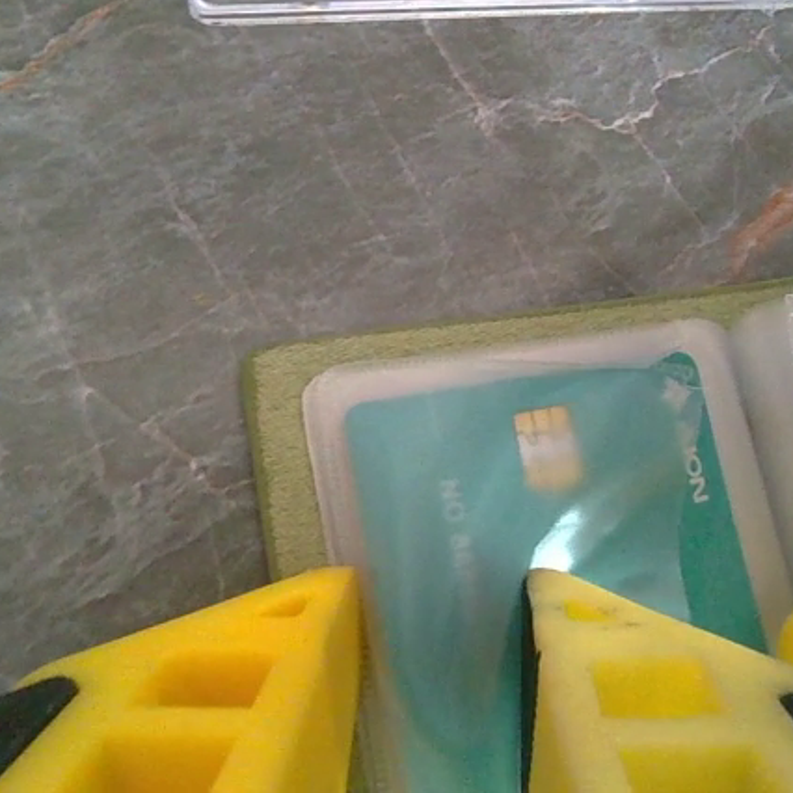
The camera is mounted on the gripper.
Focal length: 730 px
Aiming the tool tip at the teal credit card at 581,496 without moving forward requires 2.0 cm to the right and 1.0 cm up.
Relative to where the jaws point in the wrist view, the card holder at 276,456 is 1.6 cm up.
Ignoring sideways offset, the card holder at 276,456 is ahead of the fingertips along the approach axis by 1.2 cm.
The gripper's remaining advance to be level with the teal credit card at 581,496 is 1.3 cm.
